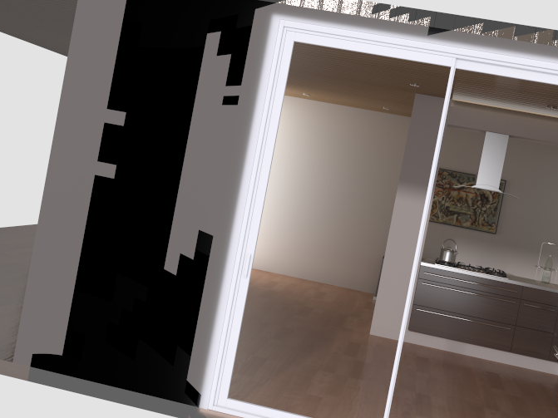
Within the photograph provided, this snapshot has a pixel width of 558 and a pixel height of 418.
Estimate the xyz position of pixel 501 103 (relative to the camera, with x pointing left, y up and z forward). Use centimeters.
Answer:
(-229, 108, 746)

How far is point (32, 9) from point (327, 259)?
18.8 feet

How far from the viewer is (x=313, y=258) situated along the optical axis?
442 inches

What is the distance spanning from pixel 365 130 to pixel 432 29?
645 cm

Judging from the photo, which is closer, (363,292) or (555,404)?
(555,404)

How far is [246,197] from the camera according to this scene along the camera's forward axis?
15.8ft

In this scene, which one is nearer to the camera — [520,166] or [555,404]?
[555,404]

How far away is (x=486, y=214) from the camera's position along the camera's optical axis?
10.7 metres

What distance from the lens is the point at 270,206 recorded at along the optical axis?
11319mm

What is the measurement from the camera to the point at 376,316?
8.13 meters

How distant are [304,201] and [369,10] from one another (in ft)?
21.9

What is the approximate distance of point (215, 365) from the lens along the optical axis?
4.90 metres

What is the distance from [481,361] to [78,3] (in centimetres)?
540

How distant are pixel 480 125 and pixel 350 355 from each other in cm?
285

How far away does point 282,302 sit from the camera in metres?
9.11

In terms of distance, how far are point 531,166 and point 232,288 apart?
7.05m

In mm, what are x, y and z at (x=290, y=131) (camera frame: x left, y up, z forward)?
(-179, 1181, 11226)

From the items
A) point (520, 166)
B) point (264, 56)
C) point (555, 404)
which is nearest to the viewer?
point (264, 56)

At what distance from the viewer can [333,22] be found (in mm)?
4689

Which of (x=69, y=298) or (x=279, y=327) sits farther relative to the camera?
(x=279, y=327)

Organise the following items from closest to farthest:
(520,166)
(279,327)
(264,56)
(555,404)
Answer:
(264,56) < (555,404) < (279,327) < (520,166)

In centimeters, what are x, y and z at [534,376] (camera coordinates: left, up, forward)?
(-262, -173, 753)

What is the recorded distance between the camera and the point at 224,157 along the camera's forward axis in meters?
4.85
